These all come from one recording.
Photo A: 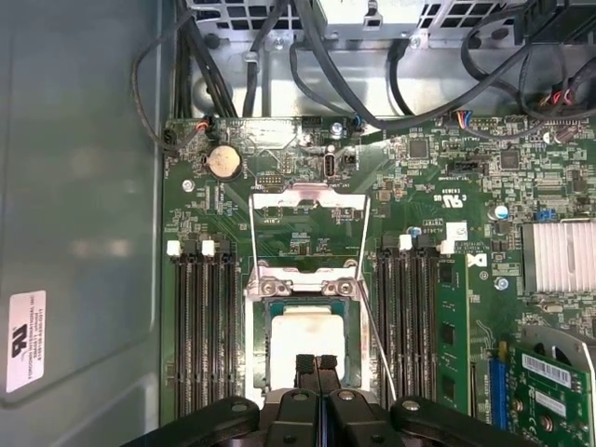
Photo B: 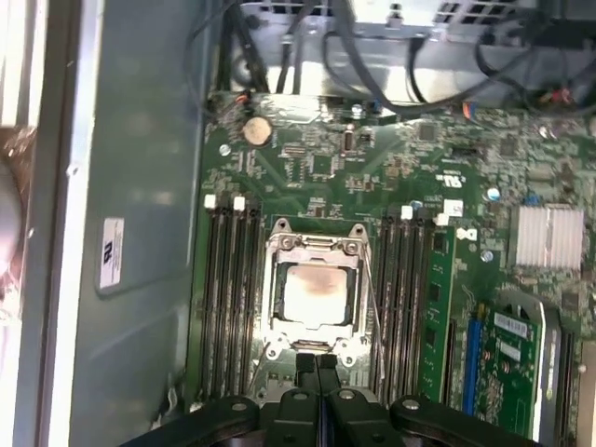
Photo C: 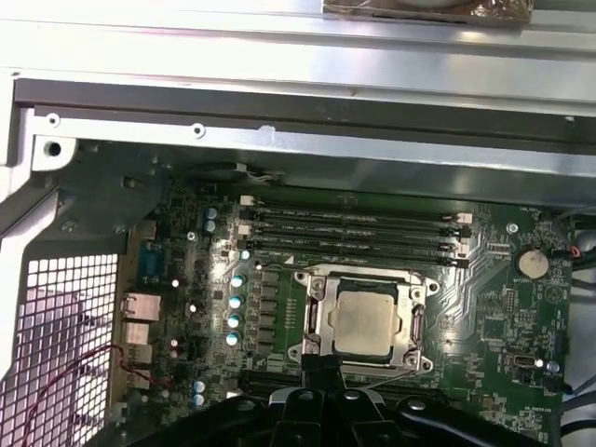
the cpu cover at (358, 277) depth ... 26.1 centimeters.
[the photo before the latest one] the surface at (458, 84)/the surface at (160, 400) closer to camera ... The surface at (160, 400).
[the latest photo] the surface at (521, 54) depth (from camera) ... 28.4 centimeters.
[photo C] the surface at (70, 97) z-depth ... 12.2 centimeters.
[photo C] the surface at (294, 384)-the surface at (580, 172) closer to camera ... The surface at (580, 172).
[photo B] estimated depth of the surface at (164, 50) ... 20.1 centimeters.
